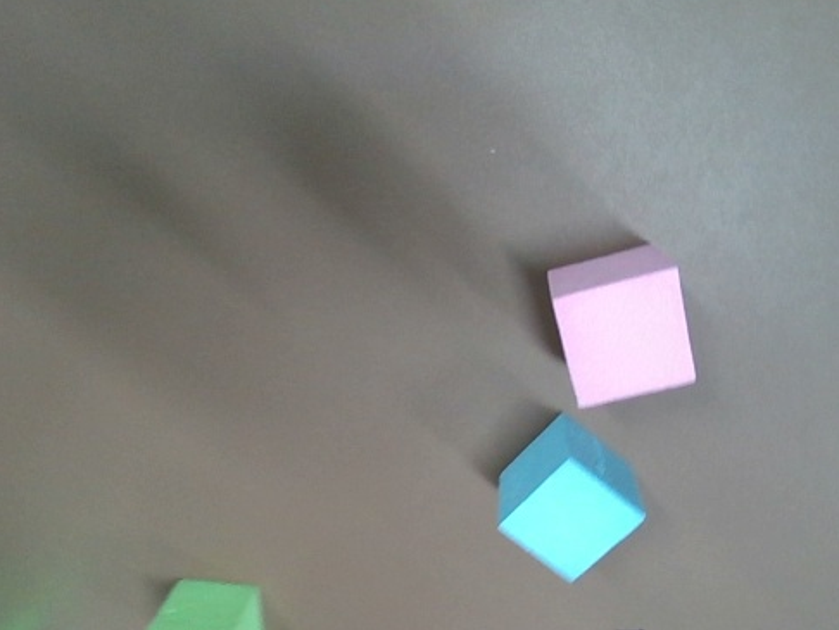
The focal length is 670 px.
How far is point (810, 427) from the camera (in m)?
0.403
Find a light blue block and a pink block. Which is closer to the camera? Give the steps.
Light blue block: at (568, 497), depth ≈ 37.0 cm
Pink block: at (618, 304), depth ≈ 31.9 cm
Comparison: 31.9 < 37.0
Closer to the camera: pink block
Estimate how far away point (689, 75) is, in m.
0.331
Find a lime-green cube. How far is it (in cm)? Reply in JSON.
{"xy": [201, 606], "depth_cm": 47.5}
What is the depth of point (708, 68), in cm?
32.9
